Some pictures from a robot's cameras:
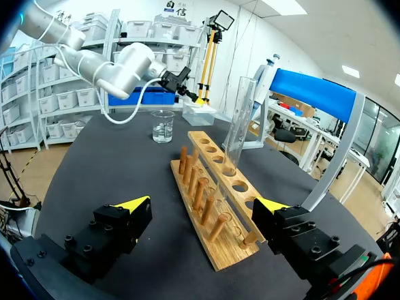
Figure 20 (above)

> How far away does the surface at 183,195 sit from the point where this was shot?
23.8 centimeters.
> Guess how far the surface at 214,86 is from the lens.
241.2 centimeters.
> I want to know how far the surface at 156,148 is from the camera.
38.0 centimeters.
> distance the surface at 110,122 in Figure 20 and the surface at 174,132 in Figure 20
27.9 centimeters.
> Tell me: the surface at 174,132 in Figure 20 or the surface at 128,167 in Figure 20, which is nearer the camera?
The surface at 128,167 in Figure 20.
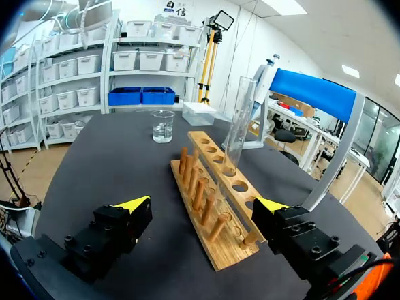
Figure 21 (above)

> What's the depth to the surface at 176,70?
154.2 centimeters.
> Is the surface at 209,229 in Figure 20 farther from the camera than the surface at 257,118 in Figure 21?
No.
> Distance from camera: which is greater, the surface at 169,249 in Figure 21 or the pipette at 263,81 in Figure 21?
The pipette at 263,81 in Figure 21.
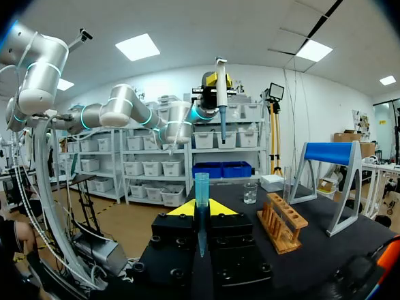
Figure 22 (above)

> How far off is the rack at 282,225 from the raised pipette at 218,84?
38.0 centimeters.
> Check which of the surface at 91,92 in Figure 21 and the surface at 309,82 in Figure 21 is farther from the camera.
The surface at 91,92 in Figure 21.
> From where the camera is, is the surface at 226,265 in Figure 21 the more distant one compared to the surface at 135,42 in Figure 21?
No.
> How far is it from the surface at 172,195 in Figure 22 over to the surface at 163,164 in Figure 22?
49.5 centimeters.
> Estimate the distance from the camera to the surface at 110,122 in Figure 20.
49.8 centimeters.
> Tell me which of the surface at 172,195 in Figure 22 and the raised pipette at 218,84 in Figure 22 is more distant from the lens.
The surface at 172,195 in Figure 22.
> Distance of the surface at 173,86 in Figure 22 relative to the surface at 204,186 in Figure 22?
286.8 centimeters.
